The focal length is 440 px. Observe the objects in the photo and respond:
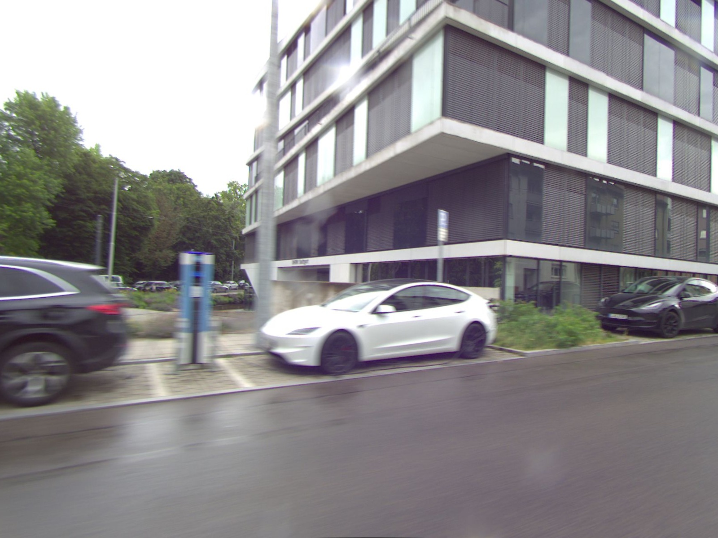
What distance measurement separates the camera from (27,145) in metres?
40.8

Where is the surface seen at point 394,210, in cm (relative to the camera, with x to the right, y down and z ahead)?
(178, -283, 2216)

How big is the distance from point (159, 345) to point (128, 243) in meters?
54.4

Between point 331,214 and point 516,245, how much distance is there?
1556cm

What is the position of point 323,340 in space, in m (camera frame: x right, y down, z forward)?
(-0.54, 1.05, 6.80)

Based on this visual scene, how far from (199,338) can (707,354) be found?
9.42 metres

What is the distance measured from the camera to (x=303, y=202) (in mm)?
28518

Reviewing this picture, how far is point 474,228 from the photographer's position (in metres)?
17.2

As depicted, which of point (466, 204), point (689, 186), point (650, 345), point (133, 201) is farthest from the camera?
point (133, 201)

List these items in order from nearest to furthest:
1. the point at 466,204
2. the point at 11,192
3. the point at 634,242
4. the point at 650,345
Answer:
the point at 650,345 < the point at 466,204 < the point at 634,242 < the point at 11,192

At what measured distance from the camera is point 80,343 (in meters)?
5.42

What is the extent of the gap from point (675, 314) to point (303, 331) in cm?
1082

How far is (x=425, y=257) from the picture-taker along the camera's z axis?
20.0 meters

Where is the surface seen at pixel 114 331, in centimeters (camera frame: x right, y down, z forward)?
(-296, 73, 546)

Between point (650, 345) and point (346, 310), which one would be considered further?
point (650, 345)

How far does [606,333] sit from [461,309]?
460 centimetres

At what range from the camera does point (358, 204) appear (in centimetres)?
2561

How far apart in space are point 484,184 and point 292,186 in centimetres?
1705

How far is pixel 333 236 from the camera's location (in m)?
28.5

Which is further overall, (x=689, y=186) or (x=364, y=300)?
(x=689, y=186)

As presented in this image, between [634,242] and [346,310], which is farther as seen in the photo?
[634,242]

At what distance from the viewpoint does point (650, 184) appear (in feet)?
66.2

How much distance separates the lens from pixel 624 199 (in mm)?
19788
